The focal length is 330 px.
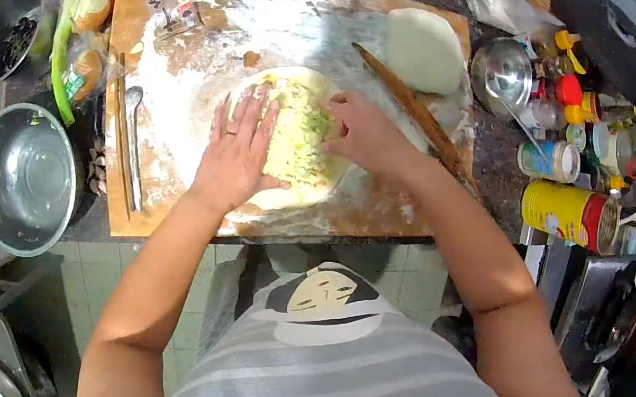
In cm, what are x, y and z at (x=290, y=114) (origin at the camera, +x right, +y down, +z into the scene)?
(-3.3, -10.7, 40.6)

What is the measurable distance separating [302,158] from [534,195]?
1.603ft

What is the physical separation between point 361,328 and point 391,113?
0.364 m

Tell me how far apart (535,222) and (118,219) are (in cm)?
76.3

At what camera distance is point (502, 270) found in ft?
0.916

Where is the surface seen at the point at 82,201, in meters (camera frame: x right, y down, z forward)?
(-0.367, -0.004, 0.417)

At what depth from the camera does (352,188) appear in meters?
0.477

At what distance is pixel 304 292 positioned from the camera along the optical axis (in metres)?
0.306

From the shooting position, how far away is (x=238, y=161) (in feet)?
1.245

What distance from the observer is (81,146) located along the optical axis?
400 mm

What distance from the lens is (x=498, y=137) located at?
561 millimetres

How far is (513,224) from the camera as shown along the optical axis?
1.924 ft

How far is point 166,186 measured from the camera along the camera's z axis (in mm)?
425

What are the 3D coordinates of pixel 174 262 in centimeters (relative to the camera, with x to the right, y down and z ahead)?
(-14.6, 6.4, 30.7)

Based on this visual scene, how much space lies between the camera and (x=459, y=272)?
12.42 inches
